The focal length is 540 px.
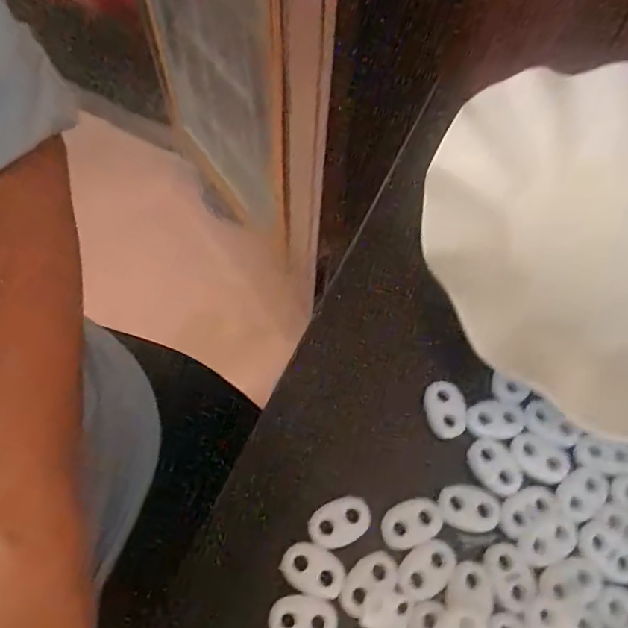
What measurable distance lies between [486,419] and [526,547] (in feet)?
0.155

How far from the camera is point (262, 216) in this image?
1016 millimetres

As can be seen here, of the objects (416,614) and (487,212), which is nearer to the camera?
(416,614)

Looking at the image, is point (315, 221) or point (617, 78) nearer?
point (617, 78)

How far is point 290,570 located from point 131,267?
1140mm

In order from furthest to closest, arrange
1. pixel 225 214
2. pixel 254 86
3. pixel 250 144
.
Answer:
1. pixel 225 214
2. pixel 250 144
3. pixel 254 86

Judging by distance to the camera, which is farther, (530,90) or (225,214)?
(225,214)

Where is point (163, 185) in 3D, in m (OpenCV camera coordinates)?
(-0.311, -0.266, 1.115)

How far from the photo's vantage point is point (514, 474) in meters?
0.205

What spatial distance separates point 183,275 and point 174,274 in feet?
0.065

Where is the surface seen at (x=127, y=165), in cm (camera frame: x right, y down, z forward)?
(-39.1, -31.1, 113.2)

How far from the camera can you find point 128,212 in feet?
3.870

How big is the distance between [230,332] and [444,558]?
103.8 centimetres

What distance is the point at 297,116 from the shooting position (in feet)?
2.443

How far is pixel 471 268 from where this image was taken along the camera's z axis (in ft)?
0.775

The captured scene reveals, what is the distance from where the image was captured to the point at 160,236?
1.178 m

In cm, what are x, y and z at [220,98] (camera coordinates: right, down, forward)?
(-14.5, -33.3, 83.4)

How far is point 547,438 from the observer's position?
0.695ft

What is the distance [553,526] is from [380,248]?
0.124m

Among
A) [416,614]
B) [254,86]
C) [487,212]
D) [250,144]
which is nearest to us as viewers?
[416,614]

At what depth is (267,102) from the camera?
770mm

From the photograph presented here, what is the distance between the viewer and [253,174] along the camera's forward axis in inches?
36.81

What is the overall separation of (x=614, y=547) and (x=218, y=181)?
3.013ft
